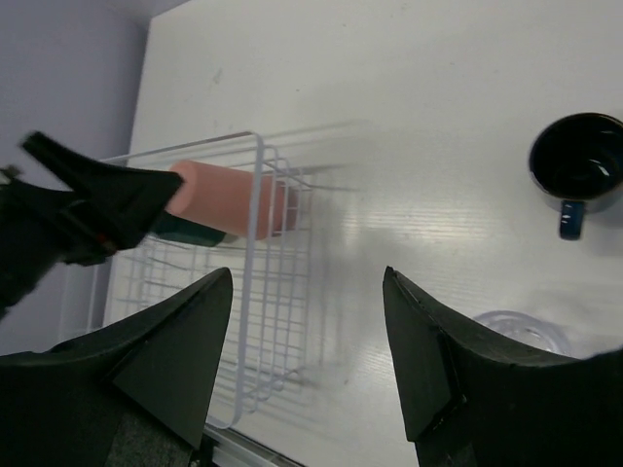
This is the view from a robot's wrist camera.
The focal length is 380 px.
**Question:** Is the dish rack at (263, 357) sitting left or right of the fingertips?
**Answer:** left

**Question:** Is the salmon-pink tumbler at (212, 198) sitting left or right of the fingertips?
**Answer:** left

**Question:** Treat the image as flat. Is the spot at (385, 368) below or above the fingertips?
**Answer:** below

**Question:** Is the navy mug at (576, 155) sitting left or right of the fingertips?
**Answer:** right

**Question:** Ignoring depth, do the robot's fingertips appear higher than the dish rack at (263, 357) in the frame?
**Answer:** yes

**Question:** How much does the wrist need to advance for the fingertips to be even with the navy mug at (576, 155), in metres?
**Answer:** 0.166

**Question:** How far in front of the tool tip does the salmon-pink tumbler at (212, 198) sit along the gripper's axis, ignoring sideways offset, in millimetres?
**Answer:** 204

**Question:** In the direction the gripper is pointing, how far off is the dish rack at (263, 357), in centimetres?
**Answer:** 11.3

